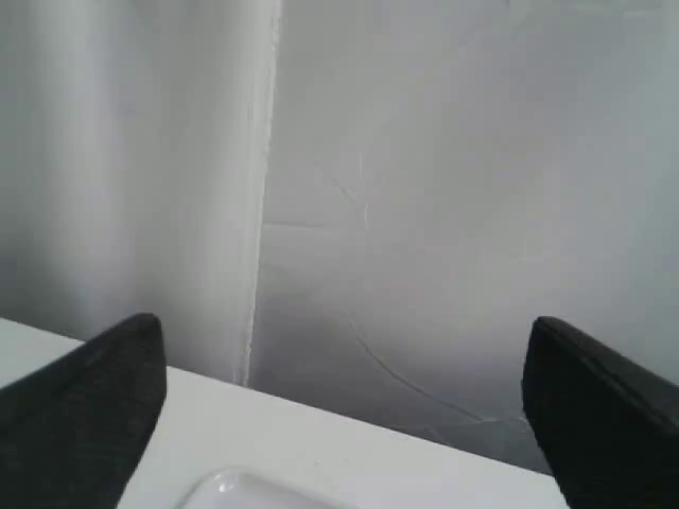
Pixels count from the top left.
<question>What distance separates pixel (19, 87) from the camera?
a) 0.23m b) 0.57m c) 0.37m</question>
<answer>b) 0.57m</answer>
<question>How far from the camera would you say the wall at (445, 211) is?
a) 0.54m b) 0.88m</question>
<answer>a) 0.54m</answer>
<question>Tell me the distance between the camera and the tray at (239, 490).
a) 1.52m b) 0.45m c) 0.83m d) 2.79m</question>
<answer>b) 0.45m</answer>
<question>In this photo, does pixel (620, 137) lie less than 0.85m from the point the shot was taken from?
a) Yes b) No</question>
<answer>a) Yes</answer>
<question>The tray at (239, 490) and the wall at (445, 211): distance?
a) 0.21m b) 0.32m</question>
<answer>b) 0.32m</answer>
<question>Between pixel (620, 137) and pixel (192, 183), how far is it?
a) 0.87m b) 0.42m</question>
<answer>b) 0.42m</answer>
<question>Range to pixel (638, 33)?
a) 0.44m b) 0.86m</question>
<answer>a) 0.44m</answer>
